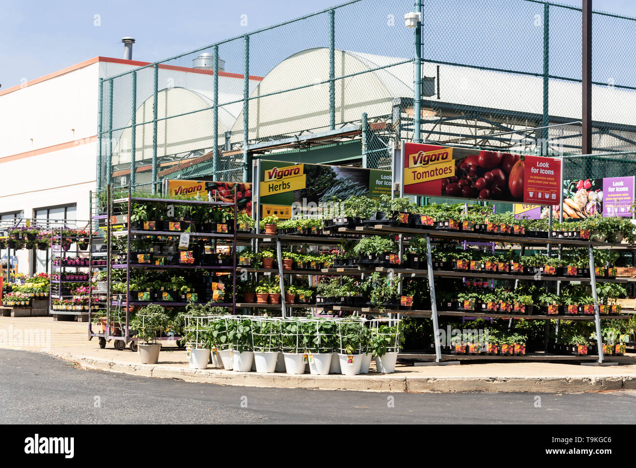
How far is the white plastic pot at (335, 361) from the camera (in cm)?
1184.8
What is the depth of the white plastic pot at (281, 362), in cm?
1203.9
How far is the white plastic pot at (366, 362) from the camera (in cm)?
1184.4
